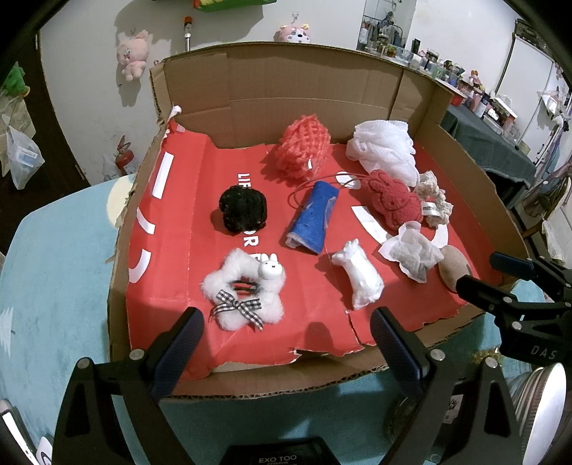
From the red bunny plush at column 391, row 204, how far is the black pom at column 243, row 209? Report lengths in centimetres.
13.6

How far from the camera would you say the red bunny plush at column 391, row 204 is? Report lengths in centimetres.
18.9

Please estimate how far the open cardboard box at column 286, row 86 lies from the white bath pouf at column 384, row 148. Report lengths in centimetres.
12.8

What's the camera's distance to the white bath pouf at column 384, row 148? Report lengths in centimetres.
20.2

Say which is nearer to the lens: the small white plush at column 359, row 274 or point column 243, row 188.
small white plush at column 359, row 274

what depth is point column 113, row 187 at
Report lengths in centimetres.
21.6

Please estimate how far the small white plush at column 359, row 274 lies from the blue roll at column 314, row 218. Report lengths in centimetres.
6.0

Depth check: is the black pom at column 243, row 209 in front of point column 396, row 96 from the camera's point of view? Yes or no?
Yes

